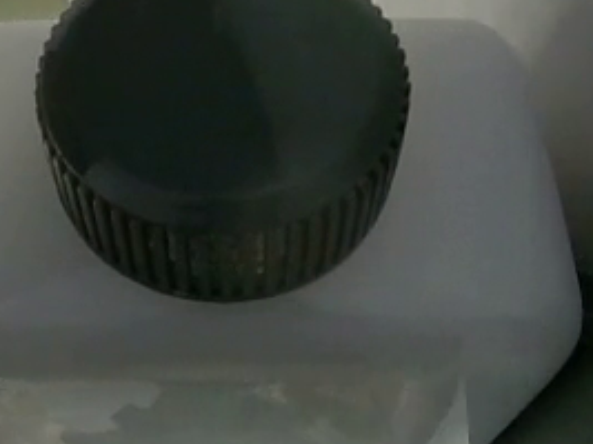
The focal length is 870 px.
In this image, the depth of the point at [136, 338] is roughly 8.3cm.
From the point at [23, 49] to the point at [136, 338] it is 3.8cm.
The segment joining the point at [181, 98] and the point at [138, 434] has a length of 4.3cm.
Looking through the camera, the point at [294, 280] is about 8.1cm away.
